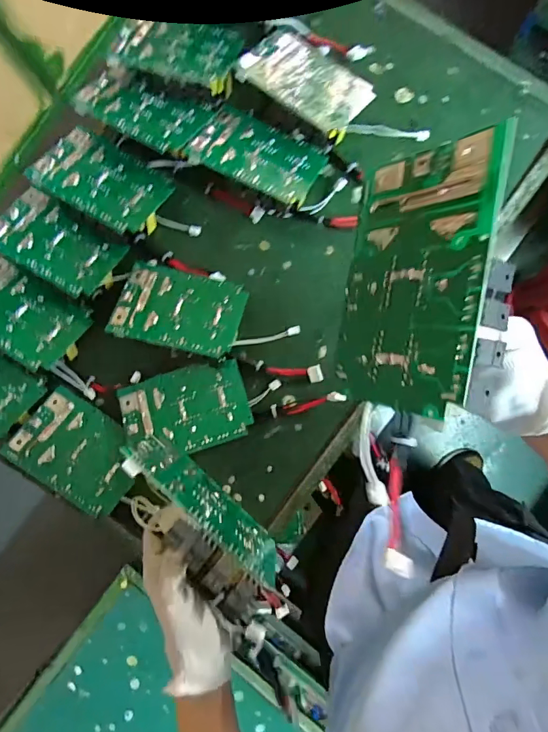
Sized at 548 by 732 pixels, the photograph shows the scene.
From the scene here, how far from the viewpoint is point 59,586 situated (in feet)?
5.263

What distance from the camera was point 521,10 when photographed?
3.352 feet

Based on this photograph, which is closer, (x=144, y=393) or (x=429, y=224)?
(x=429, y=224)

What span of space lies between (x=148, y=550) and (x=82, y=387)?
1.028ft

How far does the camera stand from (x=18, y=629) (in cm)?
151.1

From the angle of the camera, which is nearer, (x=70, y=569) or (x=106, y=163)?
(x=106, y=163)

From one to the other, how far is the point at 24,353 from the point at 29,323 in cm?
4.7

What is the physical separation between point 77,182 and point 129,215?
0.273 ft

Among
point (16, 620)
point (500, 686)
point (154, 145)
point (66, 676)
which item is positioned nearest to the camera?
point (500, 686)

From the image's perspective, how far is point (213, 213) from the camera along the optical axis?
2.083ft

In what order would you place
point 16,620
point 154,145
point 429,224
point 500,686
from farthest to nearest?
1. point 16,620
2. point 154,145
3. point 429,224
4. point 500,686

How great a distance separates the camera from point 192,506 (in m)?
0.359

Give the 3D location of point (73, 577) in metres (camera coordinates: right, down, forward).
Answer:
(-0.739, 0.780, 1.632)

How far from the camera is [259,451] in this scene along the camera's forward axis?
610mm

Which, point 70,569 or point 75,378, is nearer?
point 75,378

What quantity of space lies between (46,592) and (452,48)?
6.229ft

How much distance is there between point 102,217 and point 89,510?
0.377 meters

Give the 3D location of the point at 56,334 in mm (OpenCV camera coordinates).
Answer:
(-293, -42, 597)

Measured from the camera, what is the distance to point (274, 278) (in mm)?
632

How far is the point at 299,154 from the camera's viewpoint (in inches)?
23.33

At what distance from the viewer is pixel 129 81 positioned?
2.028 ft

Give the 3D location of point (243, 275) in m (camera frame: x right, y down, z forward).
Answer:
(-0.044, -0.129, 0.636)

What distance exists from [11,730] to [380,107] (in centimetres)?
131.4
